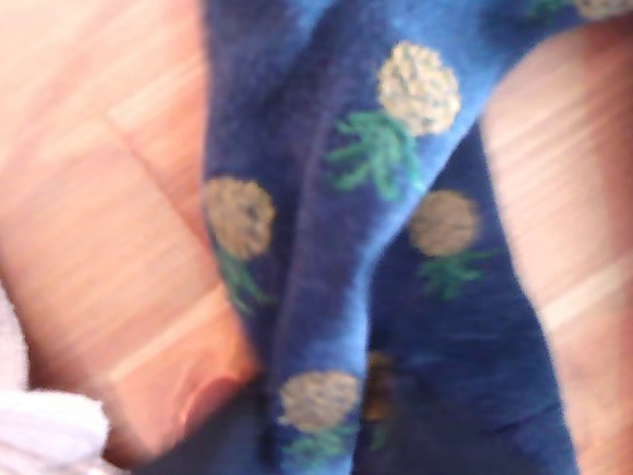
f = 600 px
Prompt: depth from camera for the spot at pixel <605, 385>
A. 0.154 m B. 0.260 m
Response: A

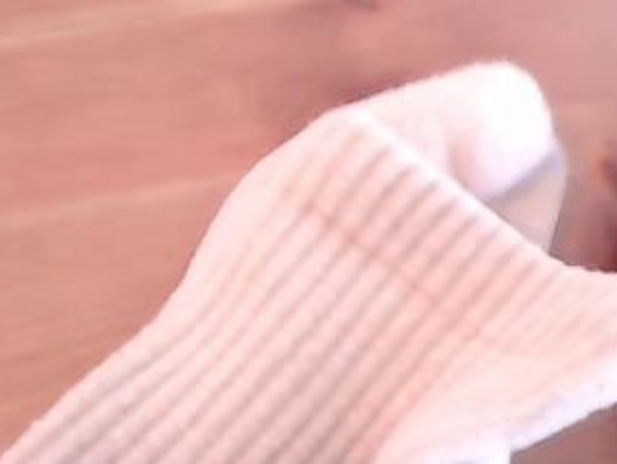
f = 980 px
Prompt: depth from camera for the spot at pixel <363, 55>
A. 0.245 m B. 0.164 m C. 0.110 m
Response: A

